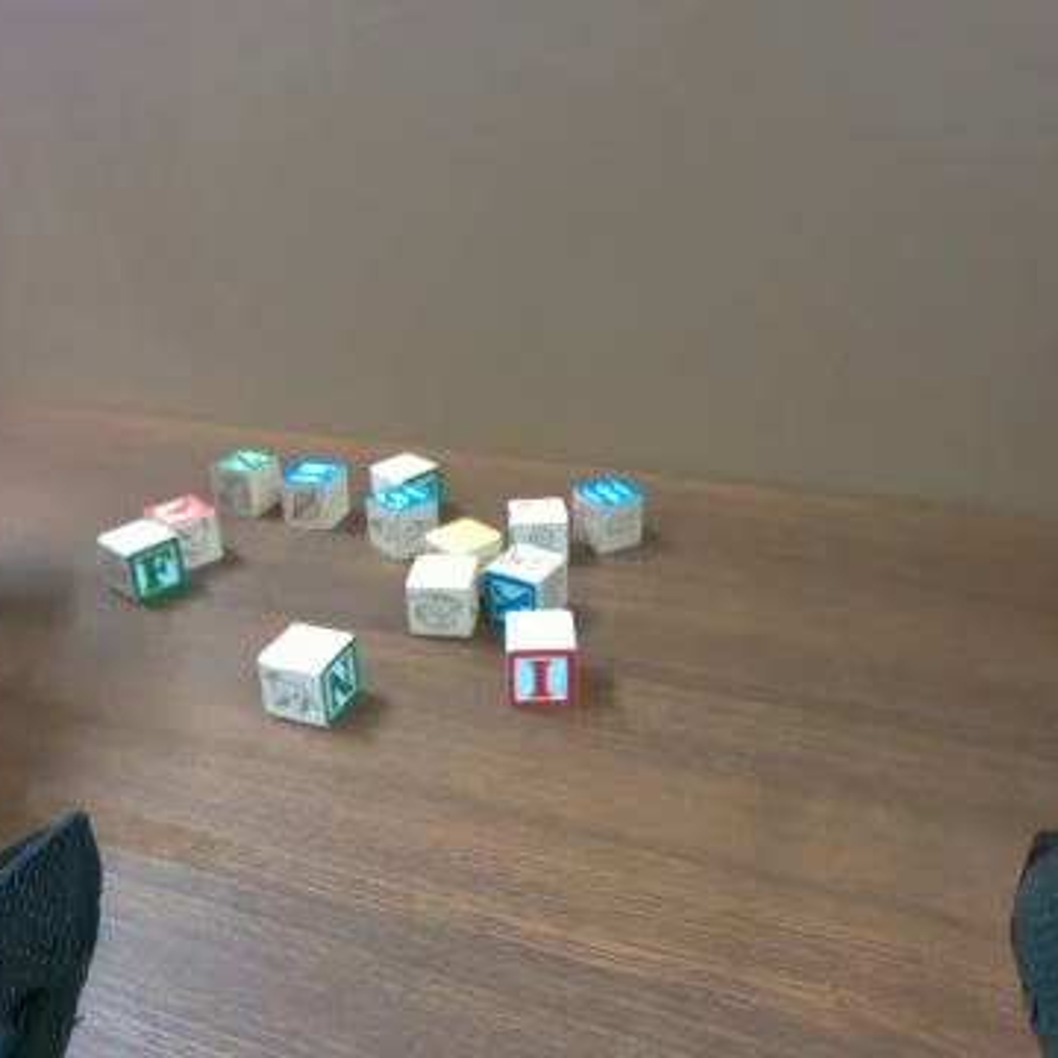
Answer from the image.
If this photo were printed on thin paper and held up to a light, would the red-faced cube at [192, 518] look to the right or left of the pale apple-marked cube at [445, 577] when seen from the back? Right
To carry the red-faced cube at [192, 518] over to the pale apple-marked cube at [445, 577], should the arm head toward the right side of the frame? Yes
